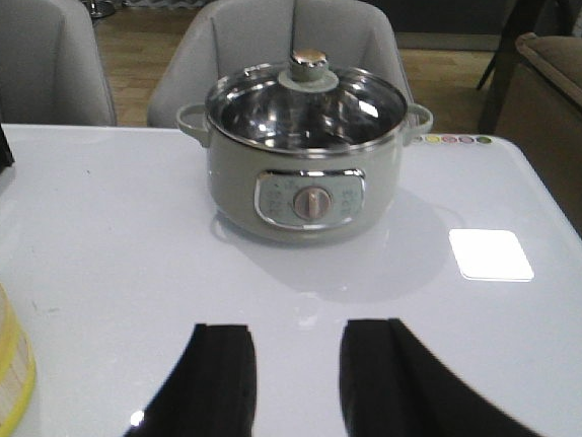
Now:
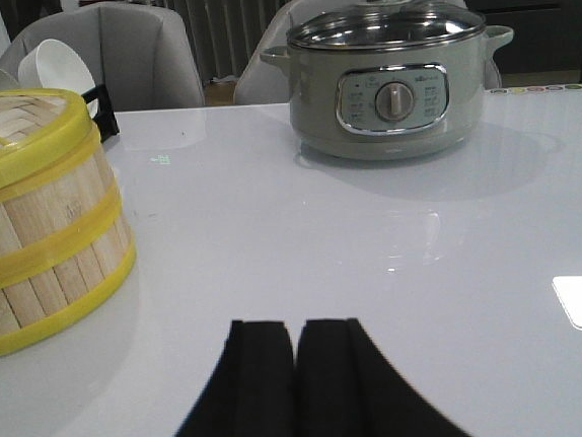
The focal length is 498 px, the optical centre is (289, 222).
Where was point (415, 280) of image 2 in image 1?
[319, 428]
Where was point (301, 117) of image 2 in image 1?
[218, 192]
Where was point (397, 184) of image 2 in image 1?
[311, 276]
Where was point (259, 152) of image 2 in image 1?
[173, 211]
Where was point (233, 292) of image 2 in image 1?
out of view
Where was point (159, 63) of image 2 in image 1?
[61, 64]
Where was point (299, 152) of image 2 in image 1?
[216, 215]
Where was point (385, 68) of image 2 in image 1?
[306, 173]
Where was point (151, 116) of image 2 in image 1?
[53, 135]
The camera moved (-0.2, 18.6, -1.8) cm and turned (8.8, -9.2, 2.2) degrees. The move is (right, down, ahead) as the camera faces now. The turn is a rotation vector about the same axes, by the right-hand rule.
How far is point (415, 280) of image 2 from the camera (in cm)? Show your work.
Same point in image 1: (319, 428)
Lens distortion: small
Corrected for the turn = (319, 428) rotated by (-8.8, 9.2, -2.2) degrees = (417, 528)
Parallax in y = 528 - 280 = 248 px
Pixels from centre = 528 - 222 = 306 px
Depth = (focal length · move down - pixels from centre · move ahead) / parallax = (498 · 18.6 - 306 · (-1.8)) / 248 = (9262.8 - (-550.8)) / 248 = 9813.6 / 248 = 39.6 cm
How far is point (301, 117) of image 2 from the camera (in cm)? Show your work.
Same point in image 1: (218, 192)
Lens distortion: small
Corrected for the turn = (218, 192) rotated by (-8.8, 9.2, -2.2) degrees = (299, 270)
Parallax in y = 270 - 117 = 153 px
Pixels from centre = 270 - 222 = 48 px
Depth = (focal length · move down - pixels from centre · move ahead) / parallax = (498 · 18.6 - 48 · (-1.8)) / 153 = (9262.8 - (-86.4)) / 153 = 9349.2 / 153 = 61.1 cm
